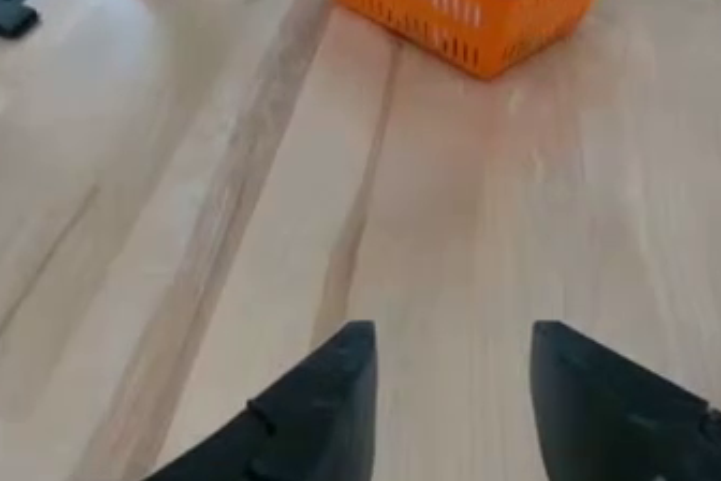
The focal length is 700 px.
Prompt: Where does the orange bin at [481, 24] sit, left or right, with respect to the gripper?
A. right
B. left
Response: A

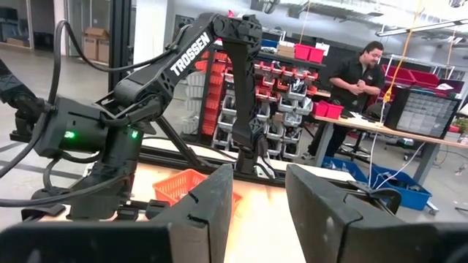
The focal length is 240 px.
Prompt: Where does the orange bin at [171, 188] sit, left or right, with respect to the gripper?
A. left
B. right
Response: A

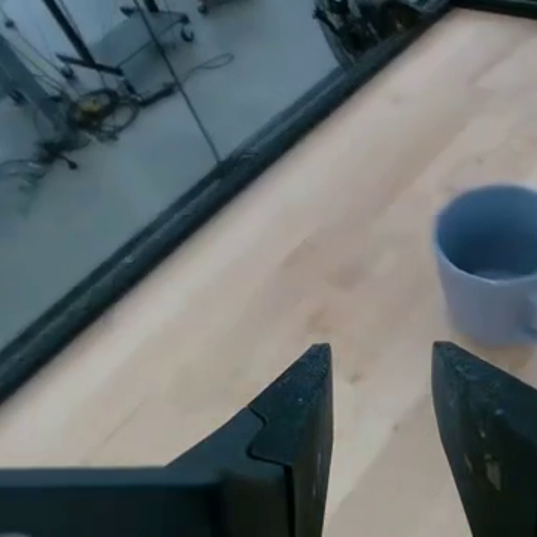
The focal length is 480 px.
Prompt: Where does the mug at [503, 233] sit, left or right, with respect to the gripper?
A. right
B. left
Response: A

